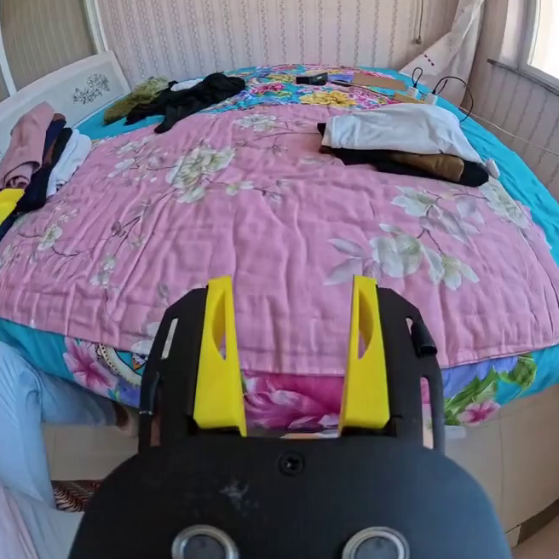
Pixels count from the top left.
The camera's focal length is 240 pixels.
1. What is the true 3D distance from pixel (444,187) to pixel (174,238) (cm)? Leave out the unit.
46.2
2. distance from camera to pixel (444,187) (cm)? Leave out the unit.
34.8
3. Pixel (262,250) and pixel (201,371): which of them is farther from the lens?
pixel (262,250)
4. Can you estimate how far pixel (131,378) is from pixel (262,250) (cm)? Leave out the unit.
23.1
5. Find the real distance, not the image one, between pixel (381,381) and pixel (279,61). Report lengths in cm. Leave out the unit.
182.3
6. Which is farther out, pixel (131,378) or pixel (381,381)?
pixel (131,378)
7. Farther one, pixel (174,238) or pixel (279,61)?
pixel (279,61)
